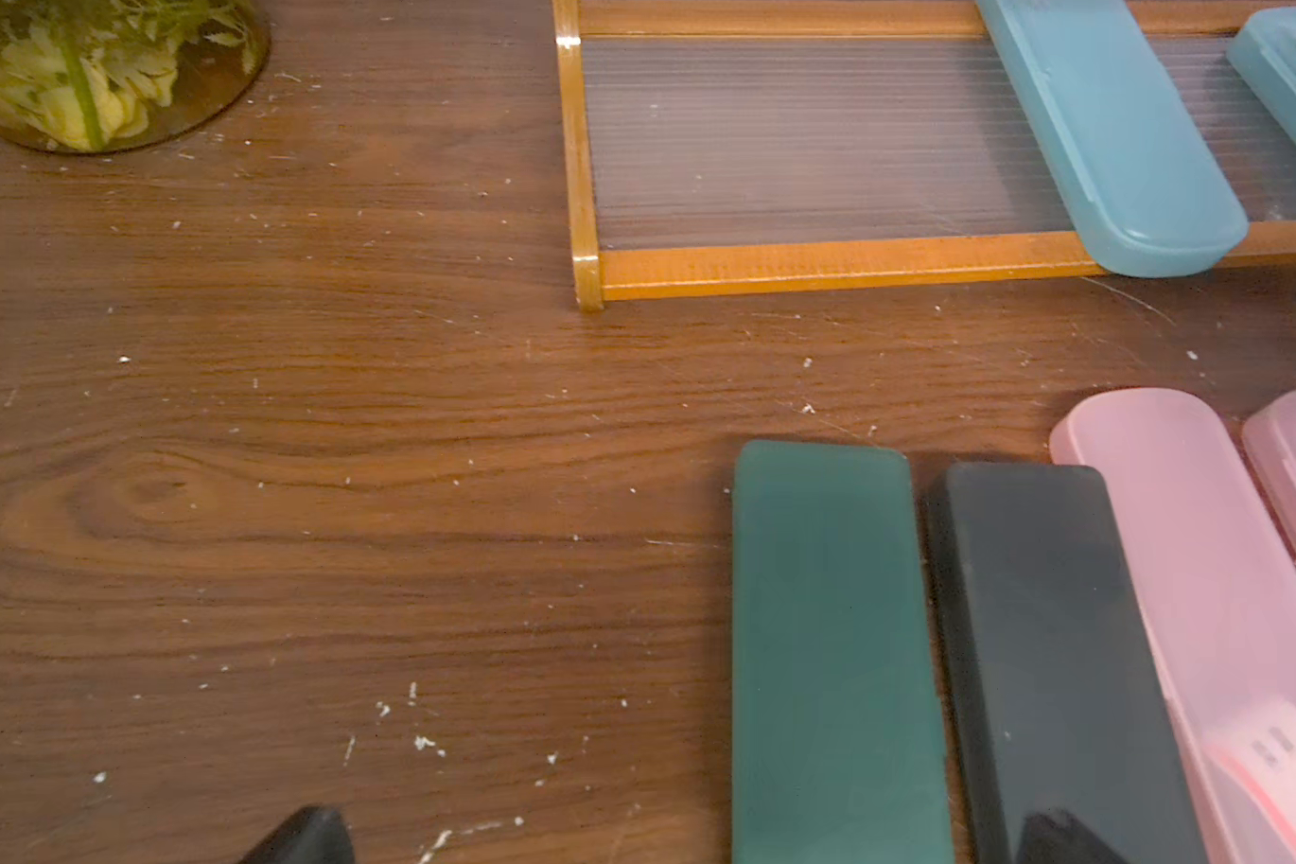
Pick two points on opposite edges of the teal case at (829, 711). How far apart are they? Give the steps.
Real size ≈ 7.1 cm
Edges: (733, 711), (940, 711)
Size in the image = 940 - 733 = 207 px
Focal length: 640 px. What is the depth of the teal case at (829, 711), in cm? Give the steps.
Distance = focal length · real size / size in the image = 640 · 7.1 / 207 = 22.0 cm
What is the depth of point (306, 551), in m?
0.248
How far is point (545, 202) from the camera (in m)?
0.327
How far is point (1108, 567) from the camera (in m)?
0.245
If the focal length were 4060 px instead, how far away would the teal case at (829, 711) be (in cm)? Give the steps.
Distance = focal length · real size / size in the image = 4060 · 7.1 / 207 = 139.3 cm
